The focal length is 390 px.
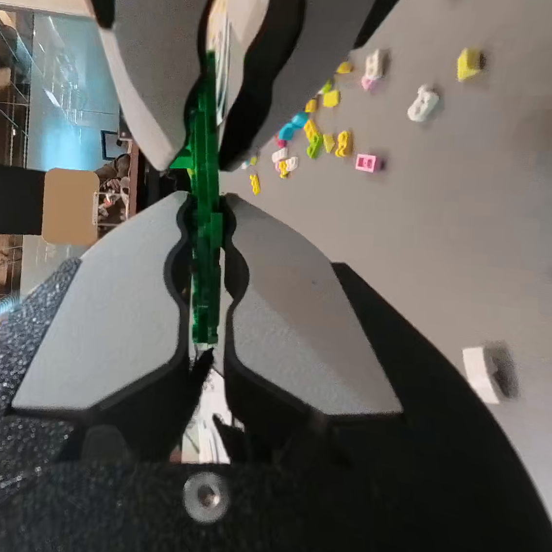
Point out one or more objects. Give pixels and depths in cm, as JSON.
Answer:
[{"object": "green lego plate assembly", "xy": [205, 263], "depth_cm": 11.0}, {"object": "grey table", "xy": [518, 238], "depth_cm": 14.2}]

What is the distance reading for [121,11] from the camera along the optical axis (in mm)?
75

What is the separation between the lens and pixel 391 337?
0.084m

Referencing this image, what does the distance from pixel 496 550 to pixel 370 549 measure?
17mm

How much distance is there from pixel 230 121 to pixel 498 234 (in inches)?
3.85

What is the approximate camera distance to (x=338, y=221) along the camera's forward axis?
0.241 metres

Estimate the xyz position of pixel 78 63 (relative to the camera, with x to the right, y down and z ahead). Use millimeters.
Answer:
(-1988, -2151, 3401)

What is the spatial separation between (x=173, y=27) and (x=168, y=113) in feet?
0.077

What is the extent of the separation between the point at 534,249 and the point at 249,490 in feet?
0.397

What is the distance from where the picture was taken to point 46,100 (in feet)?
10.964

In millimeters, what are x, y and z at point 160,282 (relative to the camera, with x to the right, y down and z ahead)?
(-27, 1, 86)

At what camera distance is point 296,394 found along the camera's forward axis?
71 mm

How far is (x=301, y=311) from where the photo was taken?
0.086 m

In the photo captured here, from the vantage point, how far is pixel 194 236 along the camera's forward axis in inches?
4.39

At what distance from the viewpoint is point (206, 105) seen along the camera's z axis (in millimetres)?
105
